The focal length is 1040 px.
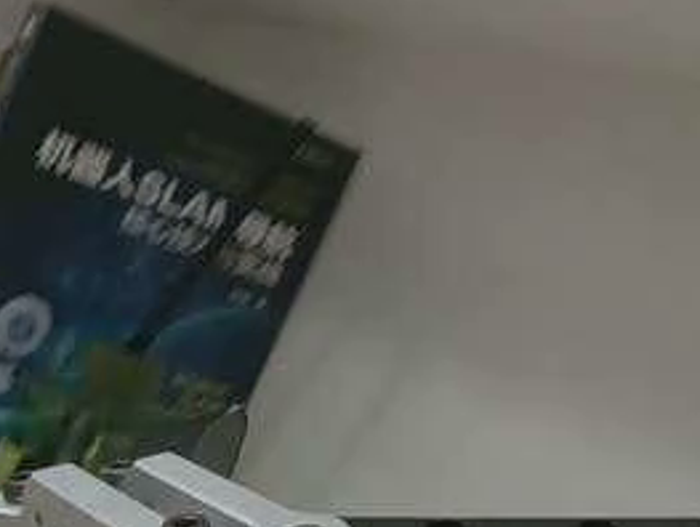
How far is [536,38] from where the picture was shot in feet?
1.584

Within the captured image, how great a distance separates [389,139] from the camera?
1.925 feet

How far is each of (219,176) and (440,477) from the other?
0.195 meters

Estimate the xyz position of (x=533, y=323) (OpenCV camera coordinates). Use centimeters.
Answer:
(8.6, 2.8, 48.7)

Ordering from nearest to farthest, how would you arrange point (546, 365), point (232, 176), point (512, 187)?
point (546, 365), point (512, 187), point (232, 176)

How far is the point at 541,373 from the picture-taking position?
0.477m

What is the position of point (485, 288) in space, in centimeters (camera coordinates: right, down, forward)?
(6.7, 1.2, 51.3)

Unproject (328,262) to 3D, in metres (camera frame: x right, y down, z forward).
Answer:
(-0.011, -0.001, 0.597)

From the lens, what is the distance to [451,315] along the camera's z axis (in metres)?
0.524

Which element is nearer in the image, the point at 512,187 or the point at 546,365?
the point at 546,365

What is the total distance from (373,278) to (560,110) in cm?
13.7

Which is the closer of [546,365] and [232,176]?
[546,365]

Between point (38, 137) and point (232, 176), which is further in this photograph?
point (232, 176)

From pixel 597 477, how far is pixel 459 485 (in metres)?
0.074

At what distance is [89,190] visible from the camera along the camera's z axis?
1.746 ft

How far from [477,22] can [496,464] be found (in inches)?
8.22

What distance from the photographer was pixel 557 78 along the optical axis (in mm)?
513

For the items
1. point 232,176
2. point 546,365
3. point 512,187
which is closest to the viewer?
point 546,365

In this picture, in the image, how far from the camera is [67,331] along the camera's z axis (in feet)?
1.783

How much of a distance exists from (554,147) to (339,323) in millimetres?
156

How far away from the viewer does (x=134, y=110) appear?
1.748 feet

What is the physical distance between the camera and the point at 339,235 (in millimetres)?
596

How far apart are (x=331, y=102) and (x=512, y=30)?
0.551ft
